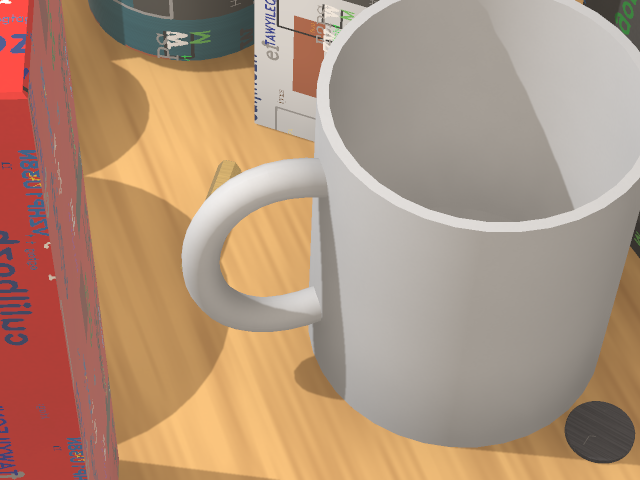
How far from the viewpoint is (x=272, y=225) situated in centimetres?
51.6

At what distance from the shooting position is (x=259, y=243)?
51.1 cm

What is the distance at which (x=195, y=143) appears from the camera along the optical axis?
53.5 centimetres

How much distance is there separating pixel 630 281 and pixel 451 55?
0.310ft

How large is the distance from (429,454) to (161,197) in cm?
12.0

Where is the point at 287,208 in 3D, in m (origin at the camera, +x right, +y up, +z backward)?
(-0.010, 0.010, -0.520)

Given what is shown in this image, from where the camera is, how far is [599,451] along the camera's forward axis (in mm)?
467

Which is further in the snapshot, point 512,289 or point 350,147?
point 350,147

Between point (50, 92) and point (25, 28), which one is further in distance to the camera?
point (50, 92)

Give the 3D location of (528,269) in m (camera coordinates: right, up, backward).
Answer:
(0.050, -0.007, -0.406)

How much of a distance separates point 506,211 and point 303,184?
111 millimetres

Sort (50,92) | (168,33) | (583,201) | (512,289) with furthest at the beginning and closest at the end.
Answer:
(168,33) → (583,201) → (512,289) → (50,92)

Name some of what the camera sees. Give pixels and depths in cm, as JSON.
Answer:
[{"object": "mug", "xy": [459, 147], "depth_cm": 49.5}]

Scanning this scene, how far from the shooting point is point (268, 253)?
0.509m

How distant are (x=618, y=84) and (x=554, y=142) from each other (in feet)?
0.137

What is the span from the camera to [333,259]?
438 mm

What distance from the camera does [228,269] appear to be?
505 mm

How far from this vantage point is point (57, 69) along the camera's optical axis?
0.316 metres
